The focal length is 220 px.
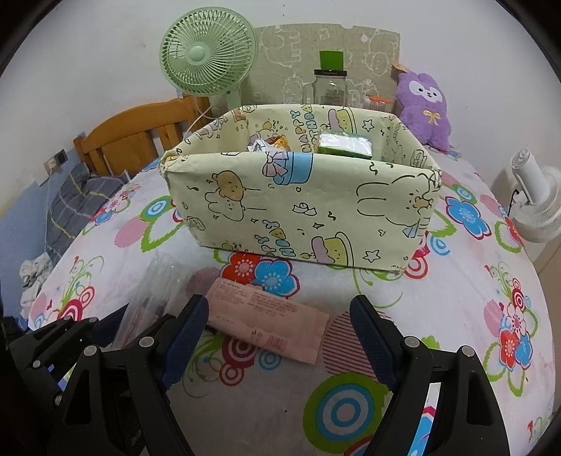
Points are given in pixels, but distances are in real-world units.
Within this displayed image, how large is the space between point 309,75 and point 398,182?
53.3 cm

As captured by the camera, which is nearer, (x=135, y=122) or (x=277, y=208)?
(x=277, y=208)

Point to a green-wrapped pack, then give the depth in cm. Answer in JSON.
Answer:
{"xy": [345, 144], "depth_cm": 17.8}

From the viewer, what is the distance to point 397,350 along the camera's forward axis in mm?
66

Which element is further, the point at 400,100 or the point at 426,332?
the point at 400,100

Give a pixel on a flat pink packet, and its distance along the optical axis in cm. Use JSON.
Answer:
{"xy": [267, 321], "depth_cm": 14.0}

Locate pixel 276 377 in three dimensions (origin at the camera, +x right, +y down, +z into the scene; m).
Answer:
(-0.002, 0.088, 0.119)

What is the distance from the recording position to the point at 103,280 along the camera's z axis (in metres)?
0.182

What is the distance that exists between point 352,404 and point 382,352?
63mm

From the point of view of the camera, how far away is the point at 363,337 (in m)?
0.093

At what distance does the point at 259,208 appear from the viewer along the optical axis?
140 millimetres

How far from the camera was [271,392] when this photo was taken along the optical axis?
11.2 centimetres

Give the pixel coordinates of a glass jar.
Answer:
(330, 89)

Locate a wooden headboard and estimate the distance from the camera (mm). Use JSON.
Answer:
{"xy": [130, 140], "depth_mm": 671}

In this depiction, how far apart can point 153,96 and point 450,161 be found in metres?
0.898

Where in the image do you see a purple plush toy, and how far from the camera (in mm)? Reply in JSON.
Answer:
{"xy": [426, 109], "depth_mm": 323}

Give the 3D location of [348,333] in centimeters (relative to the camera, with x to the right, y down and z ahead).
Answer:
(4.8, 6.4, 13.5)

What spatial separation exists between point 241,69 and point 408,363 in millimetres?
477

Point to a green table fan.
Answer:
(209,58)

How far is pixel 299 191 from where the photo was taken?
124 mm

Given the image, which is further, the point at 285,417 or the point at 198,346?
the point at 198,346

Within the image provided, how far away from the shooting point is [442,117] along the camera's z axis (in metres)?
0.319

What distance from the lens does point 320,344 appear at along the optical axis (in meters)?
0.132
